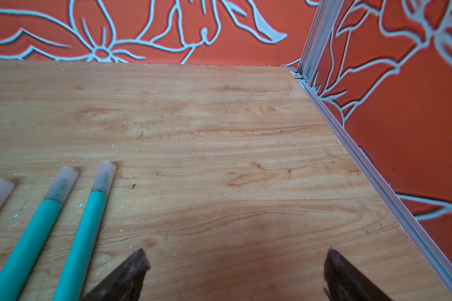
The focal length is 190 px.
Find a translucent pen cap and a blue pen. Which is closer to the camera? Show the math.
Translucent pen cap: at (106, 169), depth ≈ 20.0 cm
Blue pen: at (67, 293), depth ≈ 13.0 cm
Depths: 13.0 < 20.0
Closer to the camera: blue pen
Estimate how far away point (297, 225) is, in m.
0.192
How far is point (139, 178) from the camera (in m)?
0.208
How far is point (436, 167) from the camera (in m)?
0.244
